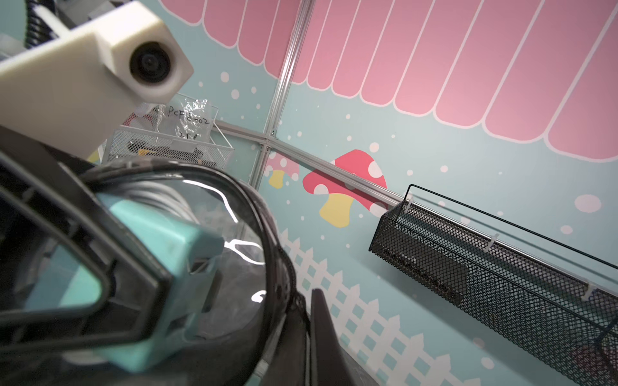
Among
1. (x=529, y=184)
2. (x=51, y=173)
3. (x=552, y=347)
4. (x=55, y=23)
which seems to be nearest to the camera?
(x=51, y=173)

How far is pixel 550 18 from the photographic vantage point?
425 mm

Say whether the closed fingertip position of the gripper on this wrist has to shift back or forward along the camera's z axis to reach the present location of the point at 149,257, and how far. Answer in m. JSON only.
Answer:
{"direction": "back", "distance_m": 0.033}

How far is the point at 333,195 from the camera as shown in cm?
69.6

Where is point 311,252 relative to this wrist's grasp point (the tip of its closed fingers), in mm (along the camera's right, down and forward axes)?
(26, 156, 644)

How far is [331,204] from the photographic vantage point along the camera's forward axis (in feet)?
2.301

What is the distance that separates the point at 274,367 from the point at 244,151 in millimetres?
794

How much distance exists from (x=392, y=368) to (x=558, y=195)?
528mm

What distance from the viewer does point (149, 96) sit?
0.110 m

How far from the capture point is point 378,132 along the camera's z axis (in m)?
0.619

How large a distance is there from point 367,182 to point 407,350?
41.6 cm

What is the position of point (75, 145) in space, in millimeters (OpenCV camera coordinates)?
(-114, -19, 108)

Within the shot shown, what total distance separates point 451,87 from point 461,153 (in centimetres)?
15.0

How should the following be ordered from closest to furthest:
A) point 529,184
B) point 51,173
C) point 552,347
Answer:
point 51,173 < point 552,347 < point 529,184

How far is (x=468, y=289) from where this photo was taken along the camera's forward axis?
35.9 centimetres

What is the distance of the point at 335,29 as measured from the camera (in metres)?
0.706

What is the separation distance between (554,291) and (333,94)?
0.661 m

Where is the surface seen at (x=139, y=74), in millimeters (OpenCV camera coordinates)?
(-79, -50, 104)

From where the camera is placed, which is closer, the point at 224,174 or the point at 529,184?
the point at 224,174

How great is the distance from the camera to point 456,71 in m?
0.514

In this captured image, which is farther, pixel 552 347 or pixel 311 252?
pixel 311 252

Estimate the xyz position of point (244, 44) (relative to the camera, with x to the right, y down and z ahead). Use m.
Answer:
(-0.179, -0.405, 0.656)

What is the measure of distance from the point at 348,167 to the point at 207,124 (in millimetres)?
421

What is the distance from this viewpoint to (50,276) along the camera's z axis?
6.0 cm

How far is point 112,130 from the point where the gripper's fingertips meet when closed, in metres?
0.132

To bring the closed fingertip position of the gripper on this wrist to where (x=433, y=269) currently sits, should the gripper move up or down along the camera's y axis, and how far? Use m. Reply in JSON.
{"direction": "down", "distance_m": 0.088}

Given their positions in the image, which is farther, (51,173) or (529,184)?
(529,184)
